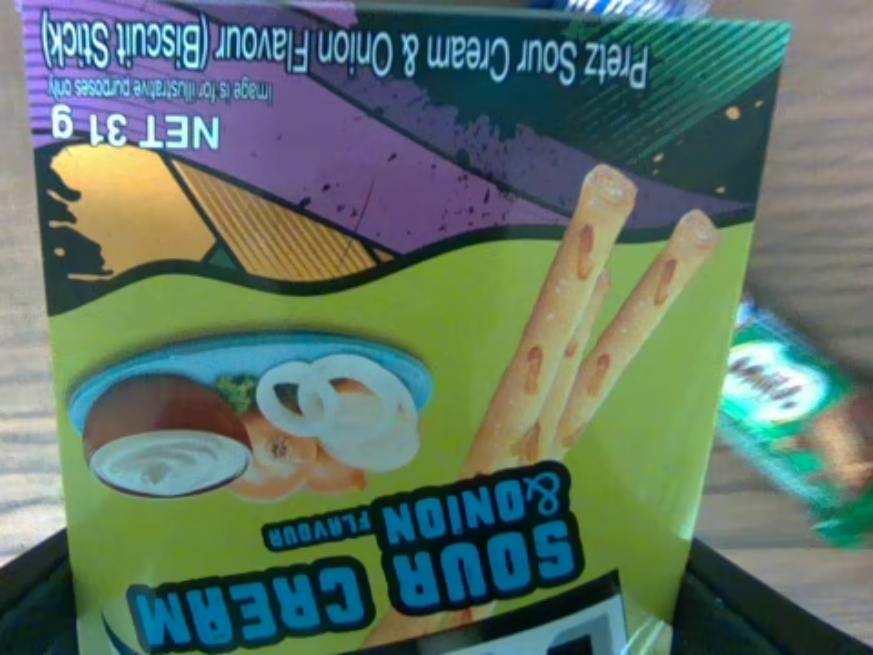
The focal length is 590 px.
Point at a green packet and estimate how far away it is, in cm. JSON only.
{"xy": [839, 446], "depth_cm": 13.8}
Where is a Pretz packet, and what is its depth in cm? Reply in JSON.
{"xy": [397, 208], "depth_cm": 6.1}
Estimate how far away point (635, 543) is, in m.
0.069
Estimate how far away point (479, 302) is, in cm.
6.3
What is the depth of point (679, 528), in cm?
7.0
